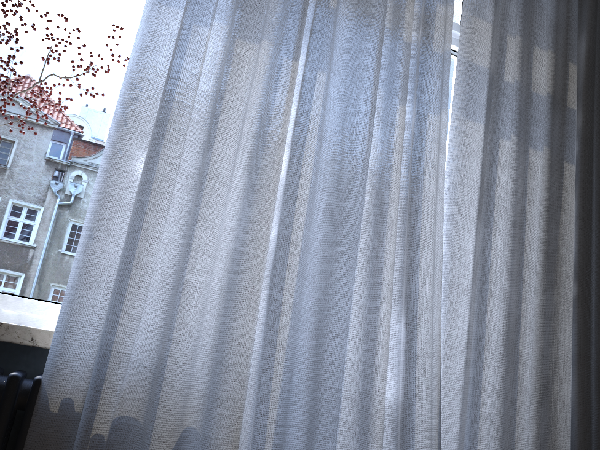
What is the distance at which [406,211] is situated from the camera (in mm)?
1431

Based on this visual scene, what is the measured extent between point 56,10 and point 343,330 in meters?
1.24

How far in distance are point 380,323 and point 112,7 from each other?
124cm

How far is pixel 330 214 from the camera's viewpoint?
135 centimetres

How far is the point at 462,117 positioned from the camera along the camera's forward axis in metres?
1.59

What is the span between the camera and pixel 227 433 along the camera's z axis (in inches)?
44.1

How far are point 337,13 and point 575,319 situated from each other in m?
1.10

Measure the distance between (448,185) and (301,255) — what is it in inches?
20.7

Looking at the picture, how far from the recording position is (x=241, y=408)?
3.74 feet

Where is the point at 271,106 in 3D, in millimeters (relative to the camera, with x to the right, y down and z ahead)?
(-69, -288, 1325)

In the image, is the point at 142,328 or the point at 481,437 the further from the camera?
the point at 481,437

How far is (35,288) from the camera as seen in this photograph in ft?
4.73

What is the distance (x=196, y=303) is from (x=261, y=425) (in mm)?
290

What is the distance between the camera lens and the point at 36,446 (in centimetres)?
104

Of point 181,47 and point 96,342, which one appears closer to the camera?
point 96,342

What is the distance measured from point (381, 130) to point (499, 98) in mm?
422

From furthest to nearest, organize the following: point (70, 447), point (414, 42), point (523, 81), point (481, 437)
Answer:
point (523, 81)
point (414, 42)
point (481, 437)
point (70, 447)

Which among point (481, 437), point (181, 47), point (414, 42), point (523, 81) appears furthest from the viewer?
point (523, 81)

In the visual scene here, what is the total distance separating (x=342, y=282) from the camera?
1.28 meters

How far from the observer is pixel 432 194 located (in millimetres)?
1428

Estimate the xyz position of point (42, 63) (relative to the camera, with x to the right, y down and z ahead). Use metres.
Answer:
(-0.73, -0.46, 1.57)

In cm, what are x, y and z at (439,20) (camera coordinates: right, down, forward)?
(40, -59, 157)

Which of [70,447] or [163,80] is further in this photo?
[163,80]
